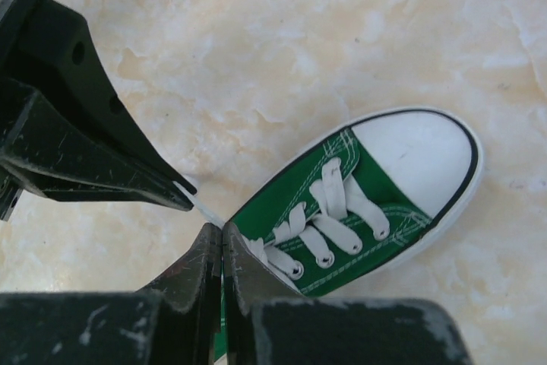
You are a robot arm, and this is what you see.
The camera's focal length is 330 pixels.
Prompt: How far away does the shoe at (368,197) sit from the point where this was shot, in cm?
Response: Its depth is about 18.5 cm.

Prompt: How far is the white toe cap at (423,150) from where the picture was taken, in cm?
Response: About 18.3 cm from the camera.

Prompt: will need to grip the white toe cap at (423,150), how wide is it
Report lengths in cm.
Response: 5.7 cm, roughly.

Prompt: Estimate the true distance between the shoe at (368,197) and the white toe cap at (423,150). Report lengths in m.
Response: Roughly 0.041 m.

